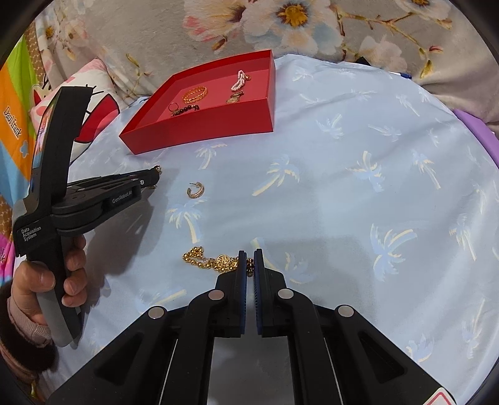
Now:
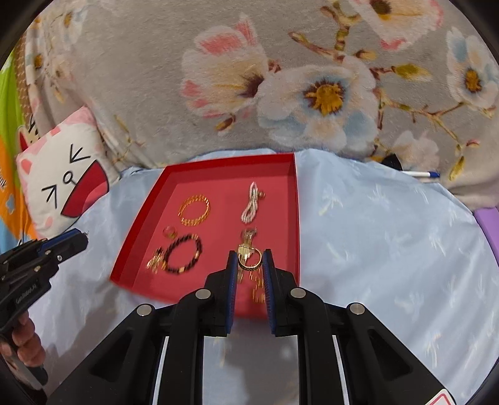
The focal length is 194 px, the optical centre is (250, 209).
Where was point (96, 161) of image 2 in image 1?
[108, 94]
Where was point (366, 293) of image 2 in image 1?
[337, 116]
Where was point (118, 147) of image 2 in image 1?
[128, 84]
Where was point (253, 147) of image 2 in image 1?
hidden
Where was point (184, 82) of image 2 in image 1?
[186, 17]
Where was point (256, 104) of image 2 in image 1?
[242, 26]
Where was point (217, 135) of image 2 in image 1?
[213, 54]
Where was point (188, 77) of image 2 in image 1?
[189, 13]
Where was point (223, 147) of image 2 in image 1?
hidden
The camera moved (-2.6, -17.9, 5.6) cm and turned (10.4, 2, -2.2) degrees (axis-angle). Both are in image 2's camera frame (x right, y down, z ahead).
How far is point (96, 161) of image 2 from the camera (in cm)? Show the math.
Match in image 1: (108, 94)
Lens distortion: too large to triangulate
Estimated depth ≈ 41.3 cm
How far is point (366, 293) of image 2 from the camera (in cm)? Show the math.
Match in image 1: (337, 116)
Lens distortion: too large to triangulate
Estimated depth ≈ 18.6 cm
